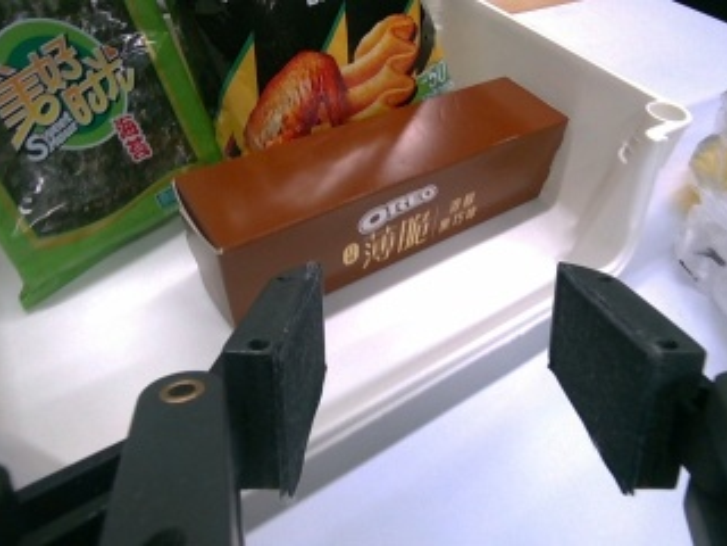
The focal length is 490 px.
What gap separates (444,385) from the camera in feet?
0.605

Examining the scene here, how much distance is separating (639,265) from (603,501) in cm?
13.0

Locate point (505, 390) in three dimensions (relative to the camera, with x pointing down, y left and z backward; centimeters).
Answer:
(4.8, -5.8, -19.9)

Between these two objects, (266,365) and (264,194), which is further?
(264,194)

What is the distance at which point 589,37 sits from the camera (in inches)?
17.47

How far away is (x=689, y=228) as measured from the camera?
241mm

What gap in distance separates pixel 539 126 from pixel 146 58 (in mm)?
187

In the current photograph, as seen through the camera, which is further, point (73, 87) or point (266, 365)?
point (73, 87)

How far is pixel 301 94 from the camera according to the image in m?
0.215

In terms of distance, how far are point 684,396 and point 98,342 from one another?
21.3 cm

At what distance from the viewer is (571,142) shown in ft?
0.825

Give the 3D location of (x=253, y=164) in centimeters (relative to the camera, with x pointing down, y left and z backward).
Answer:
(-4.5, 4.5, -20.6)

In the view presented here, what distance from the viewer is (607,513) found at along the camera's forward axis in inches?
6.59

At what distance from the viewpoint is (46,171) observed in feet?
0.687

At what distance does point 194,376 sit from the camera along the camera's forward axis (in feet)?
0.235

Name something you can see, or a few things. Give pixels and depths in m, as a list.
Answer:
- brown cardboard Oreo box [373, 210]: 0.205 m

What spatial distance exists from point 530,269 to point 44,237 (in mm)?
220

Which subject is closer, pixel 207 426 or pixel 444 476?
pixel 207 426
